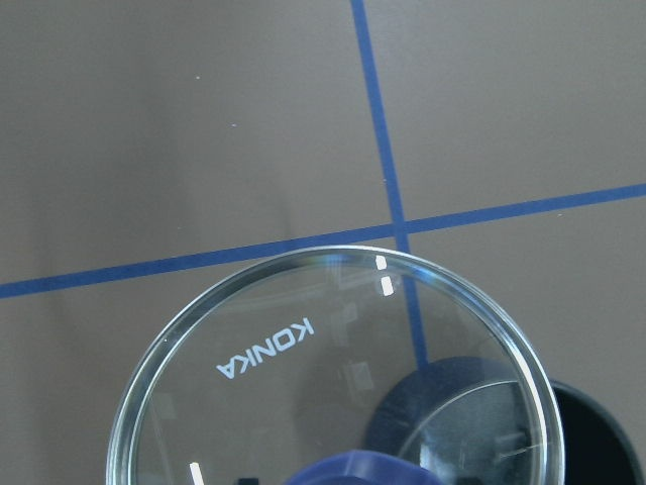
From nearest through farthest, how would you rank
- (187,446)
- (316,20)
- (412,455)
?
1. (187,446)
2. (412,455)
3. (316,20)

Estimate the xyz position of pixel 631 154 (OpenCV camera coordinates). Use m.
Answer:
(0.257, -0.075, 0.389)

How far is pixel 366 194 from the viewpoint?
0.36 meters

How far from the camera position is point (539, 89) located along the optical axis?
1.251ft

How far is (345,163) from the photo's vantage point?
0.36 metres

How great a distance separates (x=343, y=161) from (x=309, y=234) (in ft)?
0.21

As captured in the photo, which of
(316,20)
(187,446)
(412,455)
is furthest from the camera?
(316,20)

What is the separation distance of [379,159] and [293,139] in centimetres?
6.8

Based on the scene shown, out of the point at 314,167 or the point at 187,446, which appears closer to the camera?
the point at 187,446

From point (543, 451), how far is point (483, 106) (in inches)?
10.50

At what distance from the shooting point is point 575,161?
384 millimetres

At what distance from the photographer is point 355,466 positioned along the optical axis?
169 millimetres

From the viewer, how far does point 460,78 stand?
0.37 m

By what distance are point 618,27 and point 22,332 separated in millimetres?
527

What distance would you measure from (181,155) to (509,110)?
26.1 centimetres

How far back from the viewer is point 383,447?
0.28m

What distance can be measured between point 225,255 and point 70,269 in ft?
0.37

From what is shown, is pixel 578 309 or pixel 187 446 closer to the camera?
pixel 187 446

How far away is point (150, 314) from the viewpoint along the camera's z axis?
34.7 centimetres

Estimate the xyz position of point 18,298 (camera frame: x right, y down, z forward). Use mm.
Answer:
(-219, 39, 337)

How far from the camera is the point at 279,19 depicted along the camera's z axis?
35.9cm

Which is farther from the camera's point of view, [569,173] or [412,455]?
[569,173]

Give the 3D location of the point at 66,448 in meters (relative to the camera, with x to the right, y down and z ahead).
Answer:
(-0.186, 0.148, 0.339)
